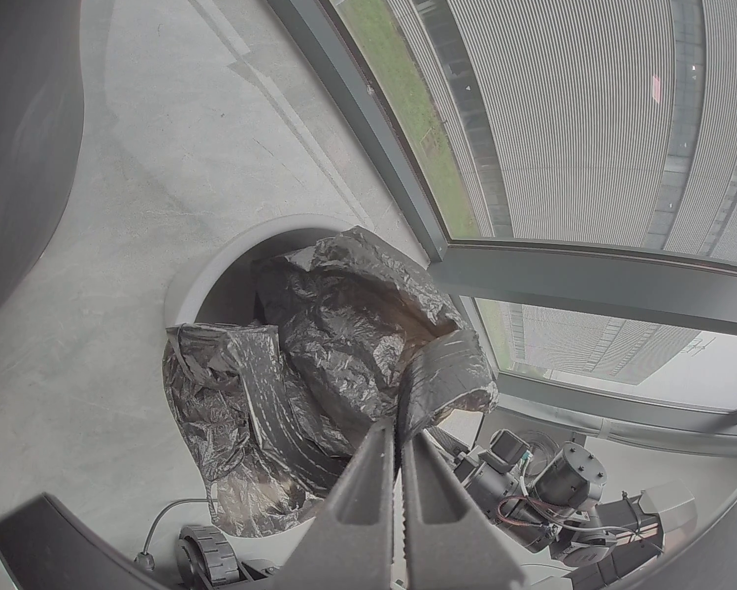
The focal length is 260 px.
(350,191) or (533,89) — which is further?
(350,191)

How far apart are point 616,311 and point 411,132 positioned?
0.656 metres

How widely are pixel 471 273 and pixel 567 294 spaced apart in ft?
0.882

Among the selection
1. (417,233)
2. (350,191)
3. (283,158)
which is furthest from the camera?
(417,233)

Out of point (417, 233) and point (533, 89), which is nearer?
point (533, 89)

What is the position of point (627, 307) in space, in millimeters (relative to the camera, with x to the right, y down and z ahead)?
(598, 32, 417)

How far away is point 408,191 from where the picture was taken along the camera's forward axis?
0.596 m

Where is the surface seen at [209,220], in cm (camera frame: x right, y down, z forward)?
(-23.0, -10.5, 32.9)

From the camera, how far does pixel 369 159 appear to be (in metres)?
0.538

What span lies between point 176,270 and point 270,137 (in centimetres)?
25.4

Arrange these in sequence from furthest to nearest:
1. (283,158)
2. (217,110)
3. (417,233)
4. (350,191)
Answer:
(417,233), (350,191), (283,158), (217,110)

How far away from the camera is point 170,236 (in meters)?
0.293

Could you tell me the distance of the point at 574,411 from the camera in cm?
134.8

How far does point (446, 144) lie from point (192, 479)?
82.8cm

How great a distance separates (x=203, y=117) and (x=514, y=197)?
0.650 m

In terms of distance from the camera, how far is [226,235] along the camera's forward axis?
0.353 meters

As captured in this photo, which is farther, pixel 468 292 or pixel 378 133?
pixel 468 292

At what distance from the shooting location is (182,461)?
0.322m

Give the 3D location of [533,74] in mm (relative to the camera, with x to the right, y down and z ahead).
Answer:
(270, -378, 290)

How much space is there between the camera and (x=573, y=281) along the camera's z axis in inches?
20.37

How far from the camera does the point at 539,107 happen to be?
335 mm

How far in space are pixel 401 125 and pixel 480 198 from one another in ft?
0.890

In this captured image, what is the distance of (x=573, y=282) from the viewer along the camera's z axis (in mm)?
517
